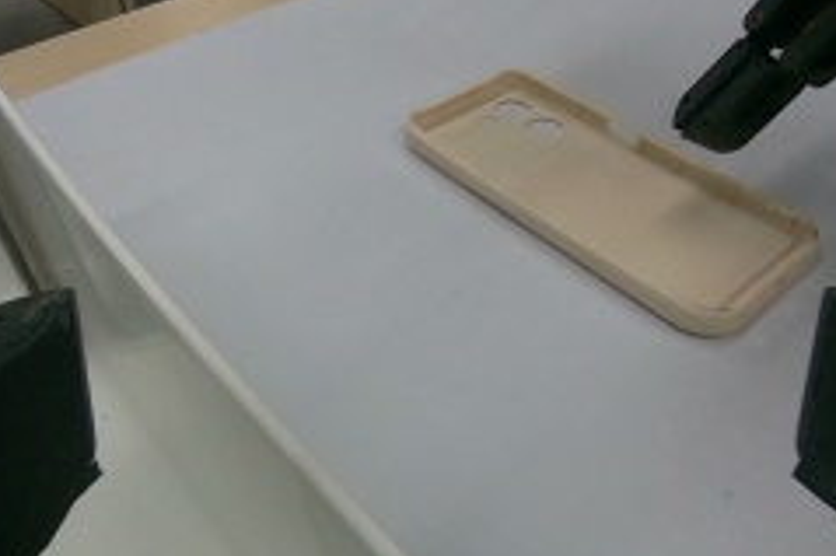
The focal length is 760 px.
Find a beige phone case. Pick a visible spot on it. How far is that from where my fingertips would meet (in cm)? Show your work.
Where the fingertips would meet: at (448, 312), depth ≈ 11.4 cm
Beige phone case: at (624, 201), depth ≈ 32.5 cm
Forward = object depth − fingertip depth = 32.5 − 11.4 = 21.1 cm
Right of the fingertips ≈ 9.3 cm
Down from the fingertips ≈ -3.4 cm
Total distance = √(forward² + right² + down²) = √(21.1² + 9.3² + (-3.4)²) = 23.3 cm
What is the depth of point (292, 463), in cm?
12.6
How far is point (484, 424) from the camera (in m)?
0.241
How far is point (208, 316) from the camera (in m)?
0.274
